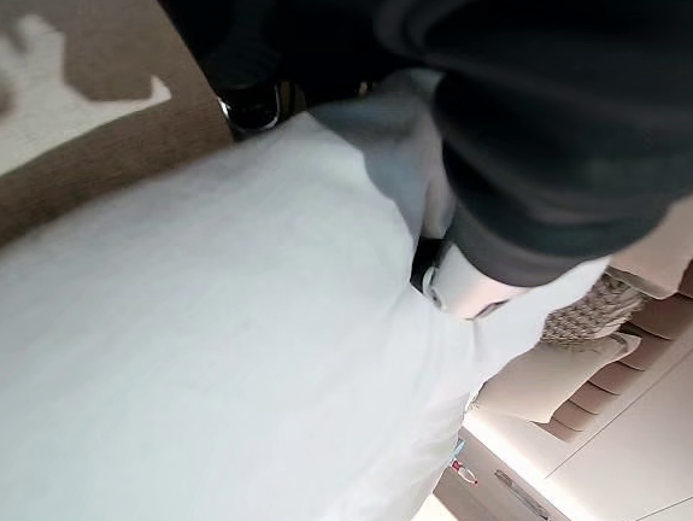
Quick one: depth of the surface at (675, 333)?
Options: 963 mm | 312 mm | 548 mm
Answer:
963 mm
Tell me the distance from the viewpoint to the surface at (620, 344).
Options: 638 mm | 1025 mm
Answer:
1025 mm
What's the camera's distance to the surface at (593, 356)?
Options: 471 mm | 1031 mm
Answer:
1031 mm
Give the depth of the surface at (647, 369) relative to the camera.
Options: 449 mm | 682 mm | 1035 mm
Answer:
1035 mm
